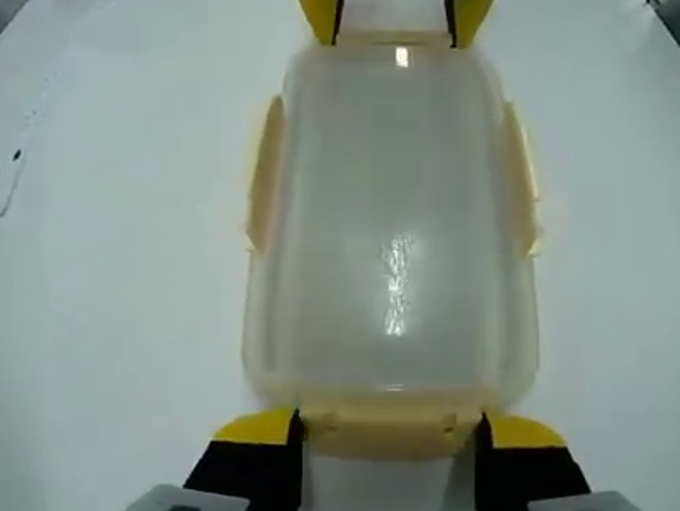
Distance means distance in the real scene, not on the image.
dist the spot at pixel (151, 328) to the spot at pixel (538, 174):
19.0 cm.
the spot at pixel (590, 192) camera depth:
13.5 cm.
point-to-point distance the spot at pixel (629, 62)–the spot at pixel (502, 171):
16.5 cm.
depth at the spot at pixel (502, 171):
14.0 cm.
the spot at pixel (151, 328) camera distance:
14.2 cm.
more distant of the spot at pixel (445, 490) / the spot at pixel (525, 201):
The spot at pixel (525, 201).
